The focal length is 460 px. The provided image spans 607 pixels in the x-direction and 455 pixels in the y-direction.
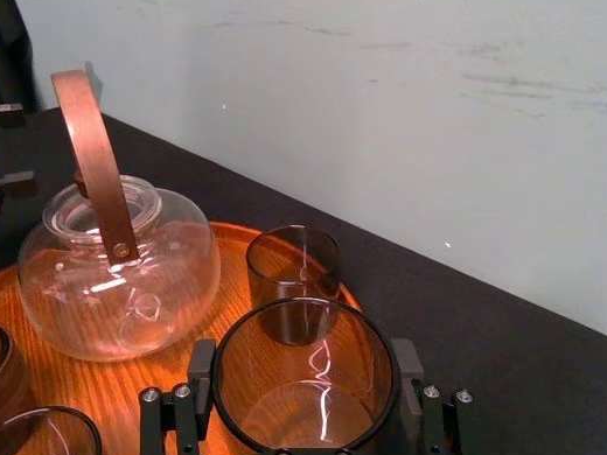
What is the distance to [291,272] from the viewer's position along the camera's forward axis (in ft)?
1.15

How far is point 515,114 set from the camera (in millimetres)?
323

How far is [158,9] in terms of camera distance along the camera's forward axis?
0.56 metres

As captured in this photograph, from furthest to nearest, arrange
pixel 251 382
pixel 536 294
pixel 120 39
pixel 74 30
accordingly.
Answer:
pixel 74 30
pixel 120 39
pixel 536 294
pixel 251 382

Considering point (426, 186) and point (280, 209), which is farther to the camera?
point (280, 209)

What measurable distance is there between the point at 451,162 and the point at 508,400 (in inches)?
7.07

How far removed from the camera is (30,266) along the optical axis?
0.30m

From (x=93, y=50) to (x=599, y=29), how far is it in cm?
69.5

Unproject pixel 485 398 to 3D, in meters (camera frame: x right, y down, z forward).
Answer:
(0.114, 0.108, 0.294)

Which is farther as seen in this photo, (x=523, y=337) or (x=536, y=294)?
(x=536, y=294)

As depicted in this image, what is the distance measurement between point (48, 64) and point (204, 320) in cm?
76.4

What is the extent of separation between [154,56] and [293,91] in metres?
0.26

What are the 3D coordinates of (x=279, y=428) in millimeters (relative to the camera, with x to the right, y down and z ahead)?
(-10, 83, 189)

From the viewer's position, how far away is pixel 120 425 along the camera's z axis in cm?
28.0

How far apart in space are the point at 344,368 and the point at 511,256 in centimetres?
23.2

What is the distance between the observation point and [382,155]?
0.42 m

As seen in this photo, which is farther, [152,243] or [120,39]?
[120,39]

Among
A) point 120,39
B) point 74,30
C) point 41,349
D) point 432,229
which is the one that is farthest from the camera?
point 74,30

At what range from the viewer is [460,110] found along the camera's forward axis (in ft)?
1.14

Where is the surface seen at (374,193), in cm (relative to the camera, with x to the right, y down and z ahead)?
(6.7, -3.3, 44.1)

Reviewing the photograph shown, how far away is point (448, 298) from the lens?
1.218ft

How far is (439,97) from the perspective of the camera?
1.165 ft

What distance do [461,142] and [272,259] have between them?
6.77 inches
